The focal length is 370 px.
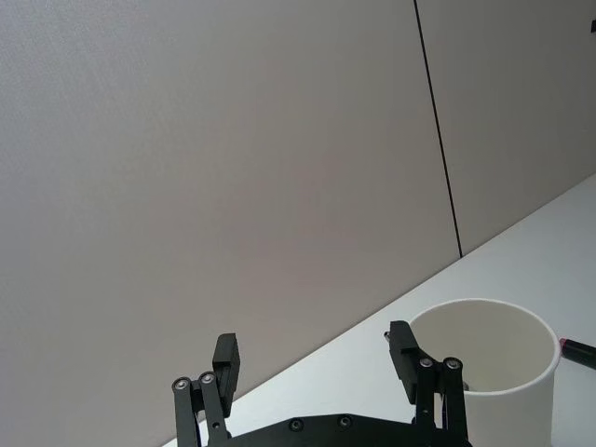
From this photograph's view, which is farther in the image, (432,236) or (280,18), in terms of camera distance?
(432,236)

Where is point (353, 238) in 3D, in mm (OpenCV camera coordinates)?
(66, 25, 445)

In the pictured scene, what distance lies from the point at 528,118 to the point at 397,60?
10.96 inches

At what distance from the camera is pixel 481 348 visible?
10.33 inches

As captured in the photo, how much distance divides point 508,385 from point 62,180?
0.37m

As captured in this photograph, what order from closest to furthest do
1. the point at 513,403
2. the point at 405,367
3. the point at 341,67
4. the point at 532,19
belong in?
the point at 405,367 < the point at 513,403 < the point at 341,67 < the point at 532,19

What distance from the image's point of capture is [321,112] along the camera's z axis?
1.323 ft

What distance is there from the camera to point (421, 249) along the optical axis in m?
0.50

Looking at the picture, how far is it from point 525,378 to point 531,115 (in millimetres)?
482

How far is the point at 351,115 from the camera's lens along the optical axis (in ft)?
1.38

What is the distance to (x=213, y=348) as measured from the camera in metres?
0.37

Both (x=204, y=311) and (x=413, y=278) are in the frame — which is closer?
(x=204, y=311)

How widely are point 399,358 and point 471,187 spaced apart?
0.44 metres

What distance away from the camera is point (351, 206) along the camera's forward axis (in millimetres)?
437

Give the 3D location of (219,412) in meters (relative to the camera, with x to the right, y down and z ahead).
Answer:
(-0.033, 0.079, 0.149)

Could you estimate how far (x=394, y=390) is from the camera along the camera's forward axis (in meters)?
0.36

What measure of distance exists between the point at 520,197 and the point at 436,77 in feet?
0.86

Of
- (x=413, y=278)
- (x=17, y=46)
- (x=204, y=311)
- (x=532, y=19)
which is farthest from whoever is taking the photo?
(x=532, y=19)

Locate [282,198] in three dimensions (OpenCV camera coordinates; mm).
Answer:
(-17, -21, 392)

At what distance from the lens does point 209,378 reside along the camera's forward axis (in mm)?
162

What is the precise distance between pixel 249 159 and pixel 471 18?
0.37 meters

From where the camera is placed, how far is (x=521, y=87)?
0.56m

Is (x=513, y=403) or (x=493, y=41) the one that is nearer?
(x=513, y=403)
